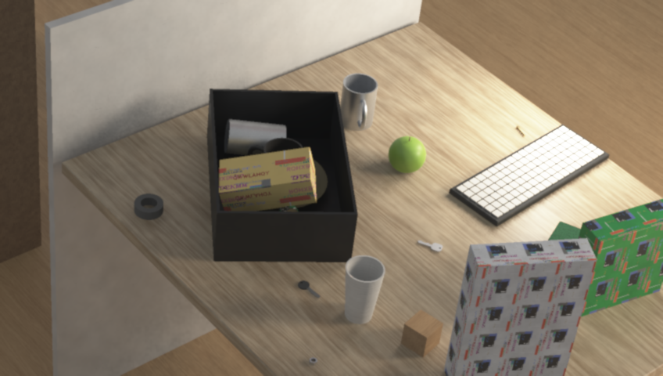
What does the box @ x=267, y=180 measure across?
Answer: From the image, the width of the box @ x=267, y=180 is estimated at 0.1 m.
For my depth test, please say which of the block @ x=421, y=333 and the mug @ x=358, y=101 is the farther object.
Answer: For the block @ x=421, y=333 versus the mug @ x=358, y=101, the deeper object is the mug.
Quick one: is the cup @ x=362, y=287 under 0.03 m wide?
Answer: No.
